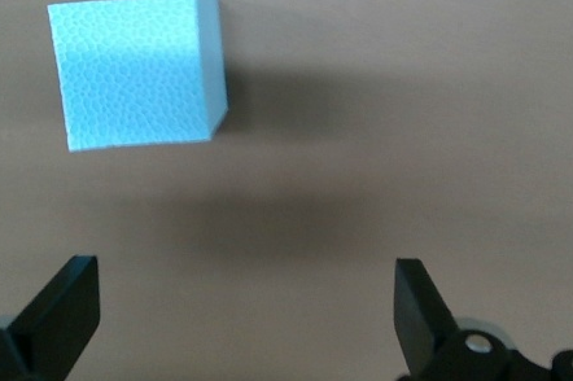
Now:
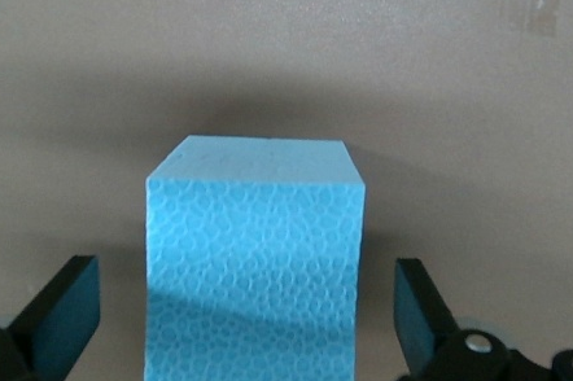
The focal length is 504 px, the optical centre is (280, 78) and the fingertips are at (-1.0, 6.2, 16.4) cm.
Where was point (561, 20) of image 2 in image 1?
out of view
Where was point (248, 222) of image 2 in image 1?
[120, 27]
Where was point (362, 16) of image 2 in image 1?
out of view
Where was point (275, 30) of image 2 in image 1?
out of view
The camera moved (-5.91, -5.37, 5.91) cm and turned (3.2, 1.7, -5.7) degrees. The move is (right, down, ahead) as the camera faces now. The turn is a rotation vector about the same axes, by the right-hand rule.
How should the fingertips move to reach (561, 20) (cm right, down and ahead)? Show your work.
Match in image 1: out of view, so can't triangulate
Depth by eye ~ 18.3 cm
Right of the camera = (x - centre x) * depth / focal length = (561 - 280) * 18.3 / 504 = 10.2 cm
Down from the camera = (y - centre y) * depth / focal length = (20 - 78) * 18.3 / 504 = -2.1 cm
From the fingertips = (right, down, depth) - fingertips = (10.2, -2.1, 18.3) - (-1.0, 6.2, 16.4) = (11.2, -8.3, 1.9) cm
Between the fingers? no
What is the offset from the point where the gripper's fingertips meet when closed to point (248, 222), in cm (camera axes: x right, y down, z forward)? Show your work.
Match in image 1: (120, 27)
Lens distortion: small
With the camera's turn undone = (120, 27) rotated by (-3.2, -1.7, 5.7) degrees = (109, 38)
Shift in y = 38 - 222 = -184 px
Pixels from centre = 38 - 78 = -40 px
Depth = (focal length * move down - pixels from centre * move ahead) / shift = (504 * (-5.37) - (-40) * 5.91) / (-184) = (-2706.48 - (-236.4)) / (-184) = -2470.08 / (-184) = 13.4 cm
Right of the camera = (x - centre x) * depth / focal length = (248 - 280) * 13.4 / 504 = -0.9 cm
Down from the camera = (y - centre y) * depth / focal length = (222 - 78) * 13.4 / 504 = 3.8 cm
From the fingertips = (right, down, depth) - fingertips = (-0.9, 3.8, 13.4) - (-1.0, 6.2, 16.4) = (0.1, -2.4, -3.0) cm
Between the fingers? no
